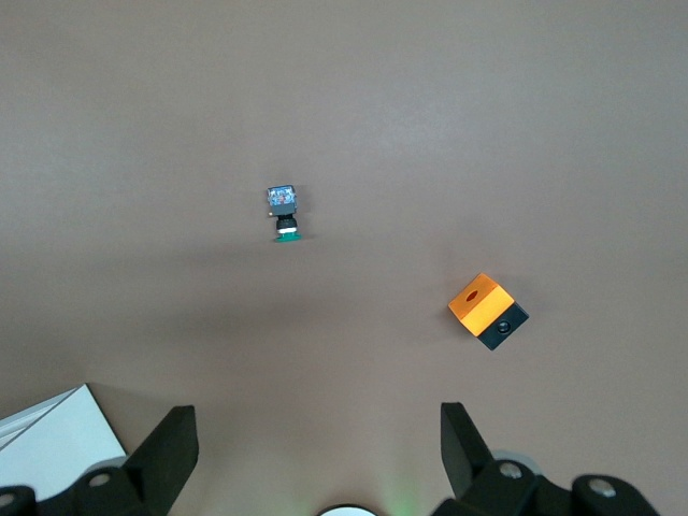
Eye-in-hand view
further back: the surface at (75, 31) or the surface at (567, 398)	the surface at (567, 398)
camera-to-surface at (669, 346) distance	64.9 cm
the surface at (320, 277) depth	63.0 cm
distance from camera to the surface at (398, 325)	64.5 cm
the surface at (296, 81) range from camera	57.2 cm
the surface at (184, 132) z distance from camera	58.7 cm
